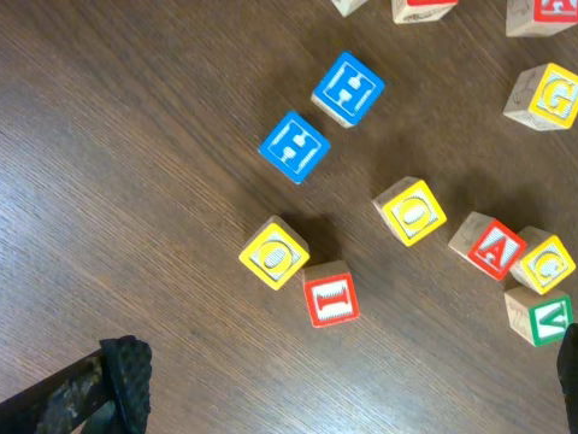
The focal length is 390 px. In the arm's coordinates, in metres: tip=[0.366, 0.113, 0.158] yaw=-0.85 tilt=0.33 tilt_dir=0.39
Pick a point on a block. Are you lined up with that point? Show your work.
Block: pixel (276, 253)
Where the gripper would land: (311, 232)
Gap right in the image ≈ -0.022 m
Gap up in the image ≈ -0.006 m
Image right, in the arm's axes = (cos(yaw), sin(yaw)) = (cos(-0.85), sin(-0.85)) = (0.660, -0.751)
Image up, in the arm's axes = (-sin(yaw), cos(yaw)) = (0.751, 0.660)
Move = gap right × image right + gap up × image up = -0.022 × (0.660, -0.751) + (-0.006) × (0.751, 0.660) = (-0.019, 0.013) m
New position = tip + move = (0.366, 0.113) + (-0.019, 0.013) = (0.347, 0.126) m
Distance to move = √((-0.019)² + 0.013²) = 0.023 m
Lined up (within 0.02 m)? 0.023 ≥ 0.02, so no
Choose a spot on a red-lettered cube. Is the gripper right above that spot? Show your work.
Red-lettered cube: pixel (330, 288)
Where the gripper would land: (311, 232)
Gap right in the image ≈ 0.010 m
Gap up in the image ≈ -0.029 m
Image right, in the arm's axes = (cos(yaw), sin(yaw)) = (cos(-0.85), sin(-0.85)) = (0.660, -0.751)
Image up, in the arm's axes = (-sin(yaw), cos(yaw)) = (0.751, 0.660)
Move = gap right × image right + gap up × image up = 0.010 × (0.660, -0.751) + (-0.029) × (0.751, 0.660) = (-0.015, -0.027) m
New position = tip + move = (0.366, 0.113) + (-0.015, -0.027) = (0.351, 0.086) m
Distance to move = √((-0.015)² + (-0.027)²) = 0.031 m
Lined up (within 0.02 m)? 0.031 ≥ 0.02, so no
